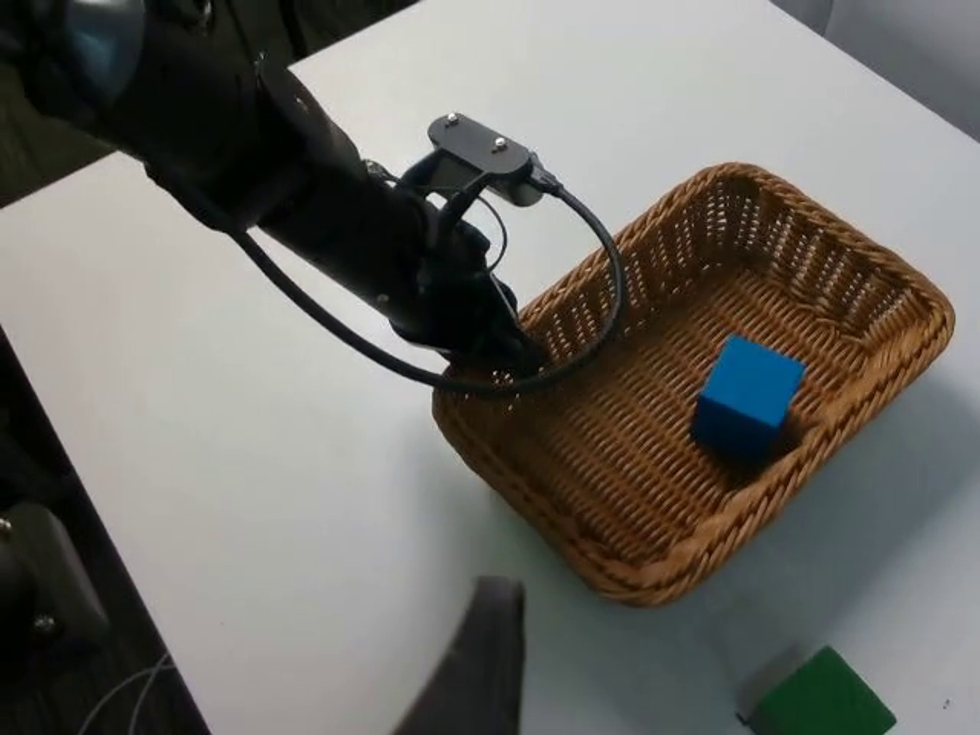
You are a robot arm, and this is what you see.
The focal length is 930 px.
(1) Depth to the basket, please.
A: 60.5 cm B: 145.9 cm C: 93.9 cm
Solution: A: 60.5 cm
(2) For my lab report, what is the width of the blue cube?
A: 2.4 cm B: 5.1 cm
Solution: B: 5.1 cm
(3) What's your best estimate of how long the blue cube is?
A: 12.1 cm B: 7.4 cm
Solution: B: 7.4 cm
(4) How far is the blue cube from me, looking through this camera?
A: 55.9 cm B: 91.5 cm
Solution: A: 55.9 cm
